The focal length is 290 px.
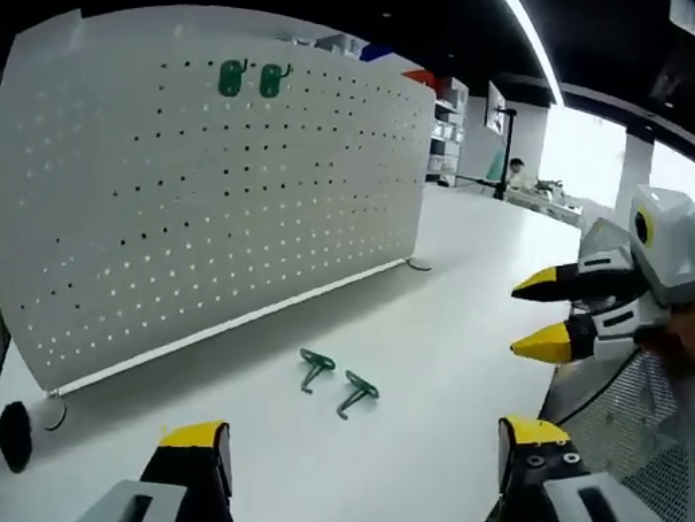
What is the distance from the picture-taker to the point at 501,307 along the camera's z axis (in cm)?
44.5

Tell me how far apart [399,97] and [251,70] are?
258 millimetres

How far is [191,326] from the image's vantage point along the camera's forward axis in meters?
0.317

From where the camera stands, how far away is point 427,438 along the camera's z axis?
22.1cm

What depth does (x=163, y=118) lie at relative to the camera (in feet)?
0.713

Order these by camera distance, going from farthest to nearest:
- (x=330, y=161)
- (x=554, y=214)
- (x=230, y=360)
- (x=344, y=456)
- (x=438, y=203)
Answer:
(x=554, y=214) > (x=438, y=203) > (x=330, y=161) > (x=230, y=360) > (x=344, y=456)

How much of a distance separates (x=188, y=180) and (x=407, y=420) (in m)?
0.335

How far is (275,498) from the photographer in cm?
16.0

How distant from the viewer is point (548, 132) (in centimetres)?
396.9

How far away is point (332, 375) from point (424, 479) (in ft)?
0.503

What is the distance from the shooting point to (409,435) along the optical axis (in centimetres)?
22.6

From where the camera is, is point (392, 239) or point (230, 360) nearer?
point (230, 360)

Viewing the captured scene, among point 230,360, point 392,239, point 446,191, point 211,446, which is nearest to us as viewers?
point 211,446

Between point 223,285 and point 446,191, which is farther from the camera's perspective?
point 446,191

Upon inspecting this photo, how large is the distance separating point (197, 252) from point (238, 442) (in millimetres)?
209

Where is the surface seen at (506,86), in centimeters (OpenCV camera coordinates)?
(290.7, -341.7, 402.2)

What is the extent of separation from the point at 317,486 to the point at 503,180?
221.5cm

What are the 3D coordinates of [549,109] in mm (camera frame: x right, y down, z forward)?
(3730, -3031, 3816)

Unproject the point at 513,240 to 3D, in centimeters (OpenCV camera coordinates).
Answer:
(55.9, -8.0, 84.8)

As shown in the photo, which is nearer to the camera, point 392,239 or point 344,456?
point 344,456

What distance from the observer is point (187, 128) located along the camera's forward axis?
24.0 centimetres

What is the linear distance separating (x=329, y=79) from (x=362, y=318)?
339mm

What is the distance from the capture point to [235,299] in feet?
1.161
